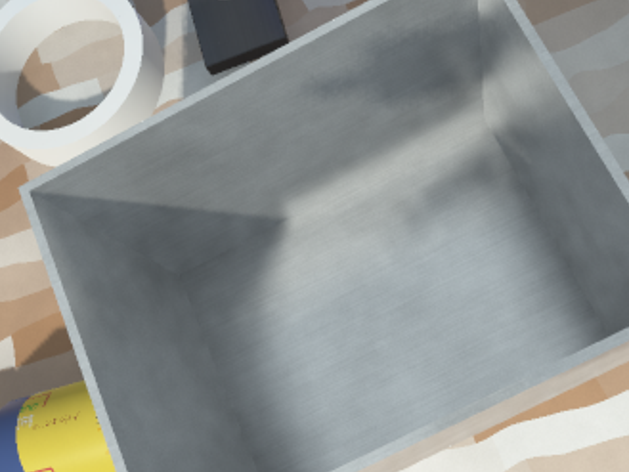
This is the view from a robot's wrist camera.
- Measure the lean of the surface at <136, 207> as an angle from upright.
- 0°
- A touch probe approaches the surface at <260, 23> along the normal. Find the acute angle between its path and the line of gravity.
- 0°
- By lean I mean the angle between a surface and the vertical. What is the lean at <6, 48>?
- 0°
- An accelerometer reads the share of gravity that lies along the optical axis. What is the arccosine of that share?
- 22°
